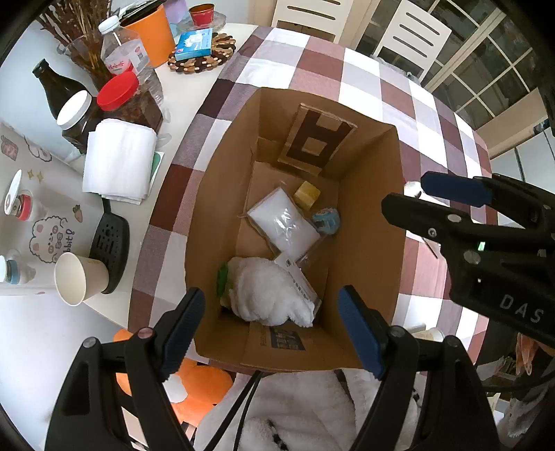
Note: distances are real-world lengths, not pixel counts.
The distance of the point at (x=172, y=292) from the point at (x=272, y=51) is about 48.4 centimeters.
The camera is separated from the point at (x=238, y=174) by 20.4 centimeters.
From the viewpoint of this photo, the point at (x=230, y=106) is 29.6 centimeters away.
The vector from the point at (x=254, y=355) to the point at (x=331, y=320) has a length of 12.1 centimeters.
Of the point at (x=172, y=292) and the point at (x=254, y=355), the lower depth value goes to the point at (x=254, y=355).
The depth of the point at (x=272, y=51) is 32.9 centimeters.
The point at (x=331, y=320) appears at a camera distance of 22.1 centimeters.
